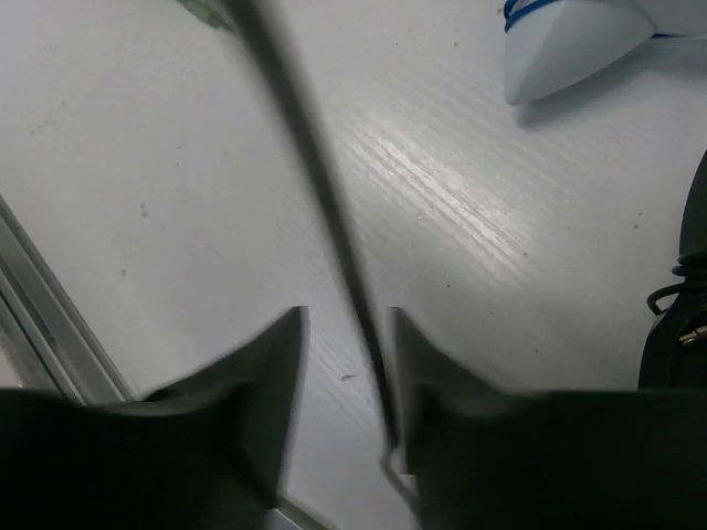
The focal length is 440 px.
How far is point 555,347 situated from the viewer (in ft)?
0.560

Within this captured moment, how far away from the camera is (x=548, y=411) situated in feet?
0.108

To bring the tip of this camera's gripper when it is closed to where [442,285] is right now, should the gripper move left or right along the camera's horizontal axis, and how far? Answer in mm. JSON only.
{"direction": "right", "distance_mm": 40}

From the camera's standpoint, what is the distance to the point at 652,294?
15.9 centimetres

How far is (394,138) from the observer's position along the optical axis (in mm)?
204

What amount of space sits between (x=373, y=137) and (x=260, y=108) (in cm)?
7.1

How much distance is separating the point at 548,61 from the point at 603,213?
0.061 m

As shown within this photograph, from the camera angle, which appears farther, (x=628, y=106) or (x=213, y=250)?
(x=213, y=250)

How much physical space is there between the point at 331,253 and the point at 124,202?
5.97 inches

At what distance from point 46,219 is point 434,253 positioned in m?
0.277

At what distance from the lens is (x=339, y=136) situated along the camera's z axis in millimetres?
215

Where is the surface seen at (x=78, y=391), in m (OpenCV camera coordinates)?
(-0.184, 0.084, 0.277)

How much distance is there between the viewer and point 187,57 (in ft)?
0.853

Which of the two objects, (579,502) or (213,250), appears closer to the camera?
(579,502)

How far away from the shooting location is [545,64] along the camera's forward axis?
6.08 inches

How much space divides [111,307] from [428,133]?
0.716 feet

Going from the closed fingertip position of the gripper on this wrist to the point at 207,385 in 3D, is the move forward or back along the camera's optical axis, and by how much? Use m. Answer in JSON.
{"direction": "back", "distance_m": 0.068}

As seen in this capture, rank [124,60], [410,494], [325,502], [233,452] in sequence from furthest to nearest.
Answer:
1. [124,60]
2. [325,502]
3. [410,494]
4. [233,452]

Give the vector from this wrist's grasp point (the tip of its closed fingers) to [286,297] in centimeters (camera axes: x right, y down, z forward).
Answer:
(-3.3, -0.1, 7.1)

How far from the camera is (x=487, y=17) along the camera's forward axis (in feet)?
0.628

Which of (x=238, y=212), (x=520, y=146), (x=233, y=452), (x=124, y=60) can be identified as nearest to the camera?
(x=233, y=452)

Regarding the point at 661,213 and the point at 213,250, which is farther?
the point at 213,250

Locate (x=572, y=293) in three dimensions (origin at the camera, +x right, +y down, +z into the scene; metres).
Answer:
(0.082, 0.012, 0.170)

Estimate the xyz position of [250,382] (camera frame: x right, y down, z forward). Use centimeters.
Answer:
(-2.2, 2.3, 8.3)

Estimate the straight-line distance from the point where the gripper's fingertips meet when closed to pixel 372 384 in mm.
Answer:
63

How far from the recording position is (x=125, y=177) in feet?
0.894

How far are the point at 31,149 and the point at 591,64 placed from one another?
1.188ft
